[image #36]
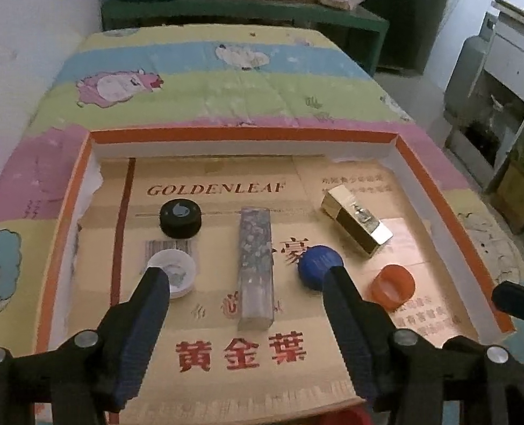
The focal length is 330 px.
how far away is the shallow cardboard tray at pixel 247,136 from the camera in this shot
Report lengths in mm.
around 288 millimeters
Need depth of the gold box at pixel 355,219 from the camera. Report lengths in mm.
around 240 millimeters
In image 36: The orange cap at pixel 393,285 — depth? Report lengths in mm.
around 215 millimeters
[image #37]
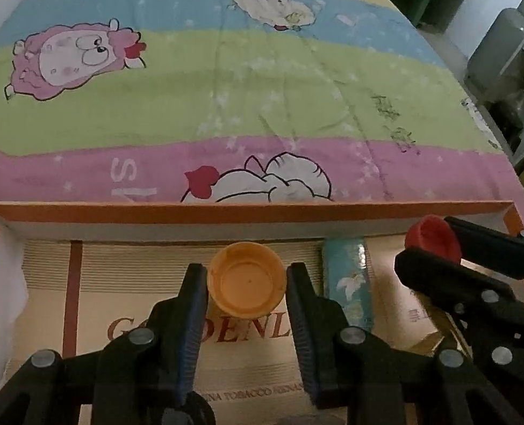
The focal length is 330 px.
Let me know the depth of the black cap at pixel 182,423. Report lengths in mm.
around 99 millimeters
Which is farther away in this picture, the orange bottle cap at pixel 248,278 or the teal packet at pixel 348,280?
the teal packet
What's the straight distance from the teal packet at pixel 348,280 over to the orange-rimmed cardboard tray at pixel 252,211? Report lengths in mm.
around 56 millimeters
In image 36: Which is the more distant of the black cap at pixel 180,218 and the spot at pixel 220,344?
the black cap at pixel 180,218
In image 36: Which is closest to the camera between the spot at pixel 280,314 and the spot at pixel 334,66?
the spot at pixel 280,314
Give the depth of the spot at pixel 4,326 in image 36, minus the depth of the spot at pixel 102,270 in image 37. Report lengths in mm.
23 millimeters
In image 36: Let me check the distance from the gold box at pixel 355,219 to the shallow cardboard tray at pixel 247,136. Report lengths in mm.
around 121 millimeters
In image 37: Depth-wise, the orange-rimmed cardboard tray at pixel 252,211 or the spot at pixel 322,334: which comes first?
the spot at pixel 322,334
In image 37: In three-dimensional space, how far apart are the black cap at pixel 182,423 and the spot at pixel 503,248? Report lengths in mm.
around 153 millimeters
